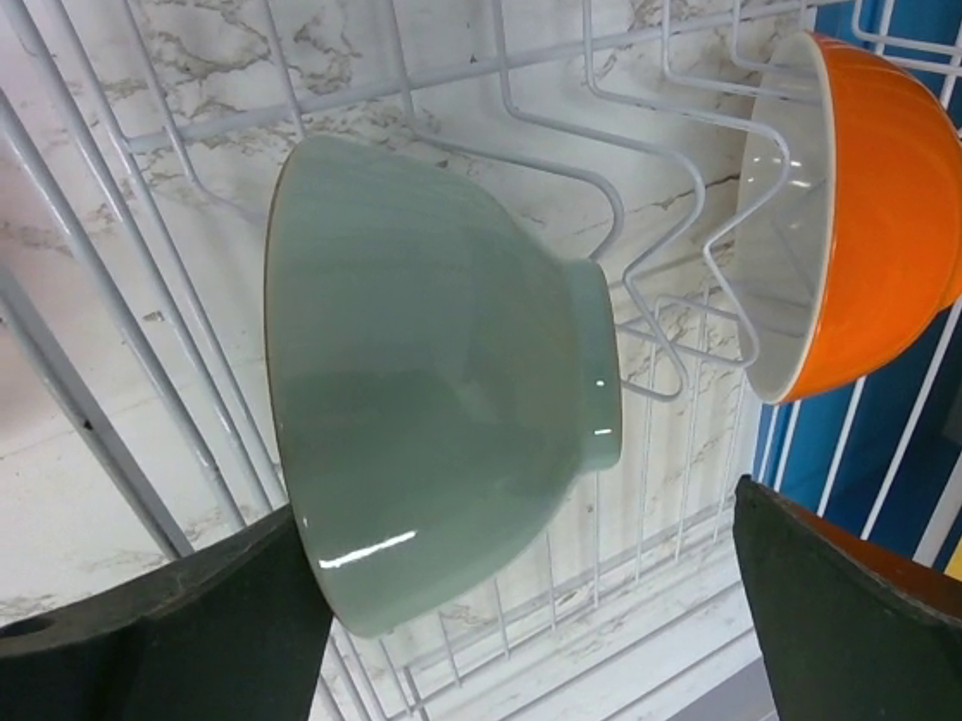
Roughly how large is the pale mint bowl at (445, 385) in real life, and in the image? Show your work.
True span ≈ 9.0 cm
Edges: (424, 166), (463, 592)
Apparent span = √((463 - 424)² + (592 - 166)²) = 428 px
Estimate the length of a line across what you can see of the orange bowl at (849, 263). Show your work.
True span ≈ 9.5 cm
Edges: (839, 385), (883, 59)
Apparent span = √((883 - 839)² + (385 - 59)²) = 329 px
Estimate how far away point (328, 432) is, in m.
0.116
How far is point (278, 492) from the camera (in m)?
0.266
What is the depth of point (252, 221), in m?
0.205
